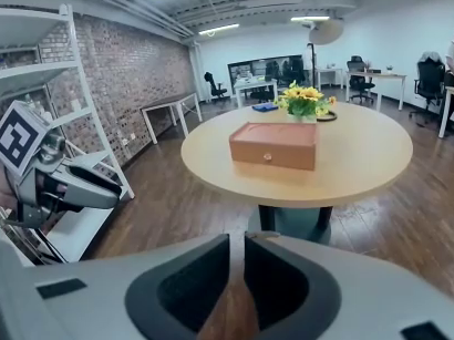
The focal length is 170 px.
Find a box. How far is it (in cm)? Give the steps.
Pixel: (274, 146)
Opposite edges: (229, 137), (316, 147)
Size in pixels = sqrt((316 - 229)^2 + (147 - 137)^2) = 88 px
True size ≈ 23.9 cm
Distance = focal length * true size / size in pixels = 170 * 23.9 / 88 = 46.2 cm
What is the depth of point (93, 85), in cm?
162.9
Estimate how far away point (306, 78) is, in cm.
456.7
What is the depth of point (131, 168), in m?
2.116
